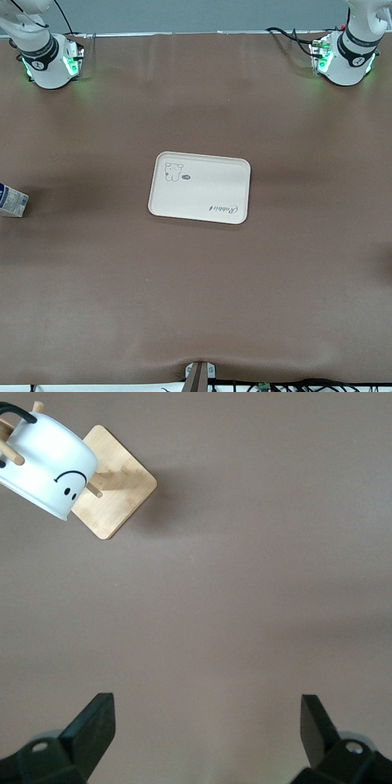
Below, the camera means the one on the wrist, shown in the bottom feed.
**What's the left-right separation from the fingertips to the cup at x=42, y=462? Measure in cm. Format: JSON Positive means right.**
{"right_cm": -18.7}

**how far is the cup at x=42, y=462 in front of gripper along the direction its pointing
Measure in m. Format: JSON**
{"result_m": 0.184}

